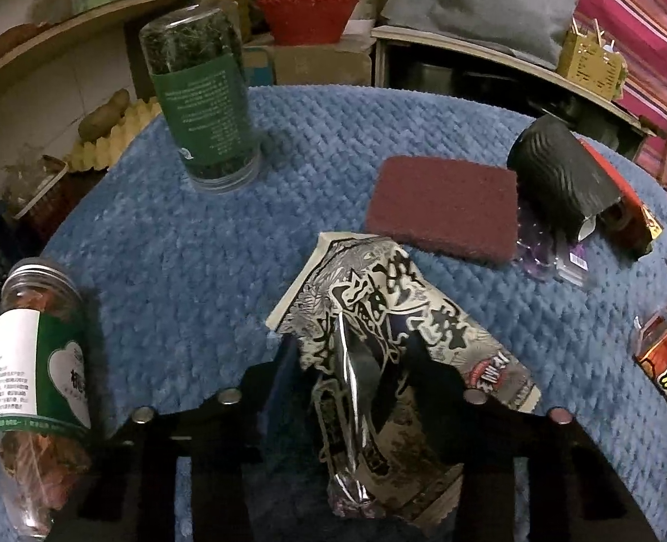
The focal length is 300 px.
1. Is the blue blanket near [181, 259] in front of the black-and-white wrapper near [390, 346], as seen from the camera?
no
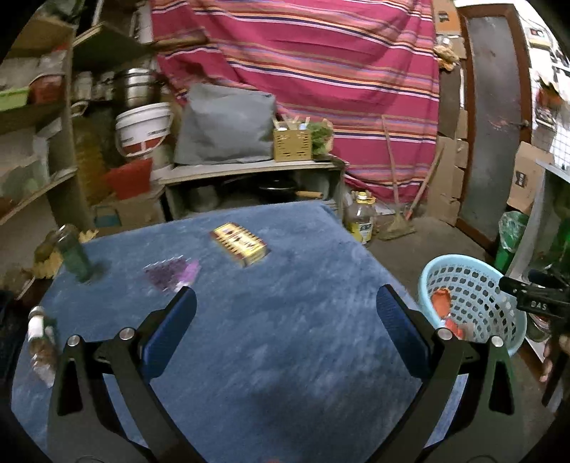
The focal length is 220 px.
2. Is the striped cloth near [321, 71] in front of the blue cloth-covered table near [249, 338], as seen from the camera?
no
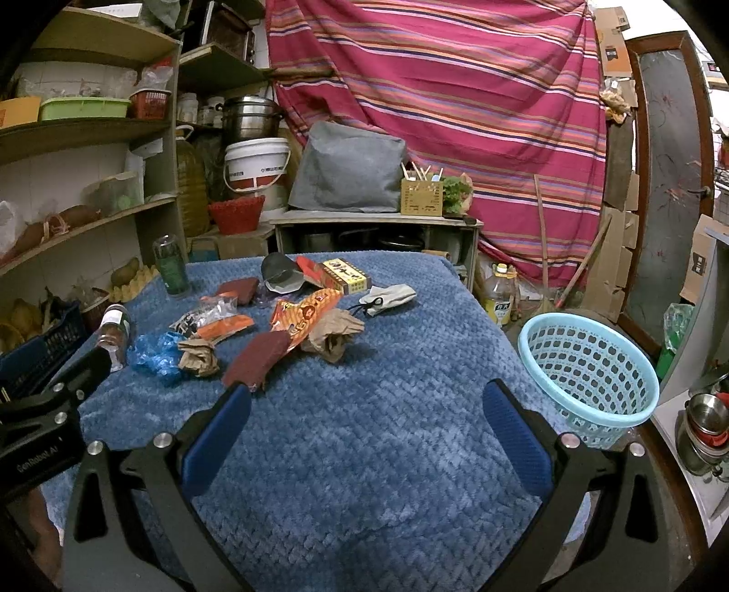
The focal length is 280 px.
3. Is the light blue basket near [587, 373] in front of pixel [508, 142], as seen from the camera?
yes
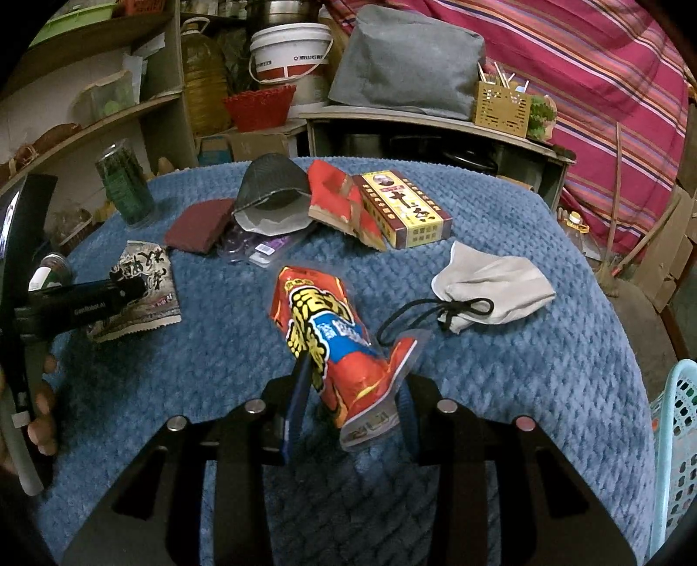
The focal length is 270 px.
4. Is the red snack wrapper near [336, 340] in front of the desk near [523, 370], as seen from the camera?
yes
